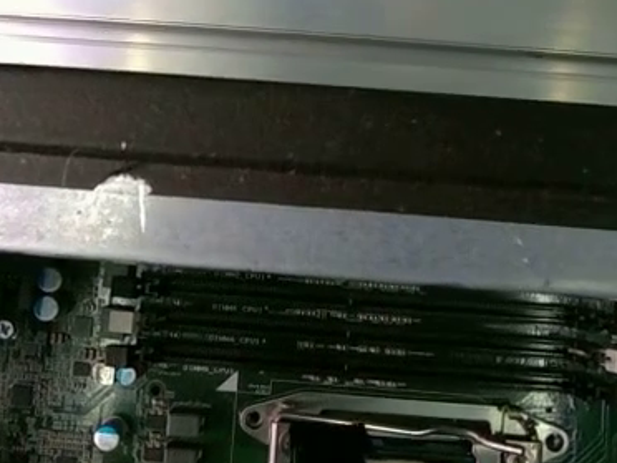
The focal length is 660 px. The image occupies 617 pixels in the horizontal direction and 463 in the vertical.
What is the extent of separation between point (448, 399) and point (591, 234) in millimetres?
157

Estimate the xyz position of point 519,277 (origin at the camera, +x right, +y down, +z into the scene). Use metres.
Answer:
(0.020, 0.004, 0.064)

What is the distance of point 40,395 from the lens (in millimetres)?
210

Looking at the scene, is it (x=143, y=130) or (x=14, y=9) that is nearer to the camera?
(x=143, y=130)

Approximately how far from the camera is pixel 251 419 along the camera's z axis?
0.692 ft

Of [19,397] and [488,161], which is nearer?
[488,161]

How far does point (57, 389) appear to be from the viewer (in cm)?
21.0

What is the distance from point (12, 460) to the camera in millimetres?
210

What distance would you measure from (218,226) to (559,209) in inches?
1.30

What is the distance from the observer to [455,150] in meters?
0.063

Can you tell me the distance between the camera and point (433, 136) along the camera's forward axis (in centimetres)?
6.3

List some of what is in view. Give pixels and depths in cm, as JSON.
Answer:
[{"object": "case wall", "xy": [279, 216], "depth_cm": 6.4}, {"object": "lever", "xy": [412, 432], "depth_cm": 20.9}]

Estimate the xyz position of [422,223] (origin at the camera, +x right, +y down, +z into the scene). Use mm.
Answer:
(11, -1, 64)

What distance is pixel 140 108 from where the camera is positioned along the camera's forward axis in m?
0.062

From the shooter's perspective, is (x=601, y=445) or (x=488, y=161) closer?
(x=488, y=161)

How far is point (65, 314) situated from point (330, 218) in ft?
0.557

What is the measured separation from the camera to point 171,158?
6.3 centimetres

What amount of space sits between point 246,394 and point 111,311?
51 mm
